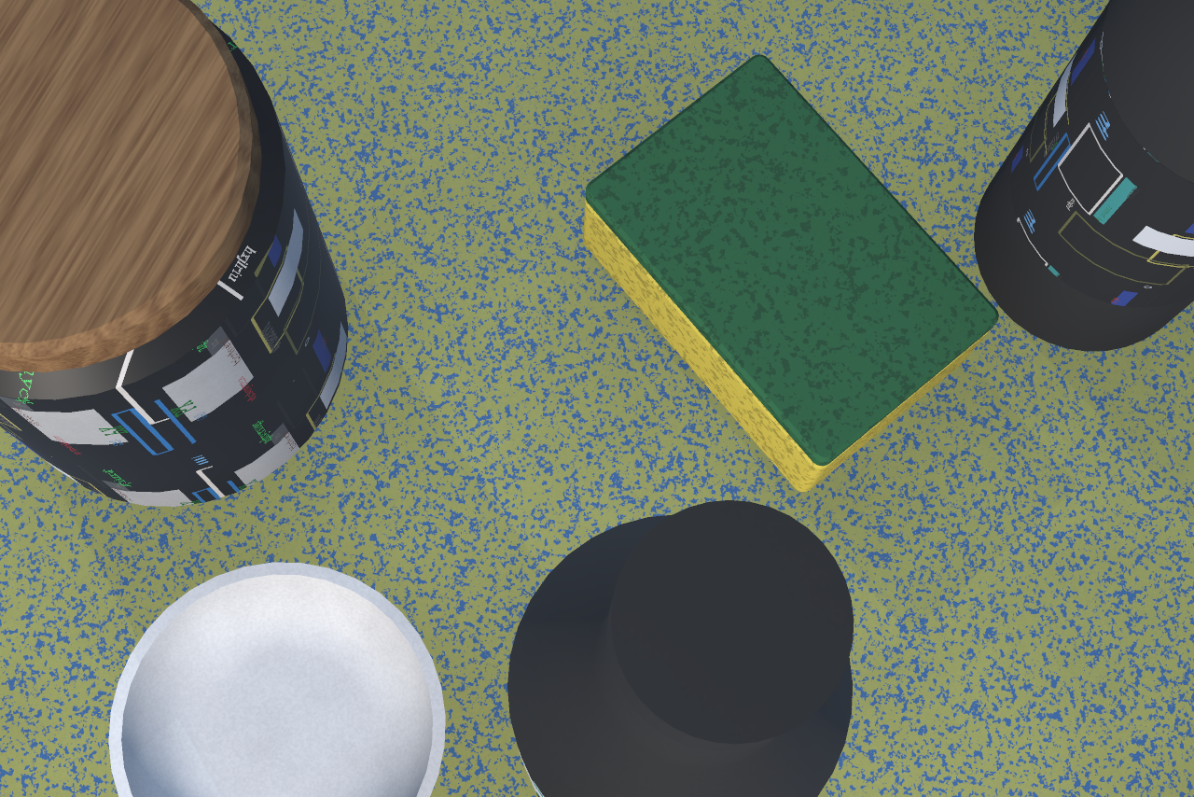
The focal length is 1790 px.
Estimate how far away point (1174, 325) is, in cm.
47.3
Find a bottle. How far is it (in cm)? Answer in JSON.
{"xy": [687, 661], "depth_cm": 21.9}
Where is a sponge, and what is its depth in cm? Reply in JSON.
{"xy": [783, 271], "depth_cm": 43.3}
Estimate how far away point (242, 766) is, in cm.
43.6
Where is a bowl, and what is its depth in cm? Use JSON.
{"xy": [278, 693], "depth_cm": 44.1}
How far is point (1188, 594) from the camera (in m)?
0.456
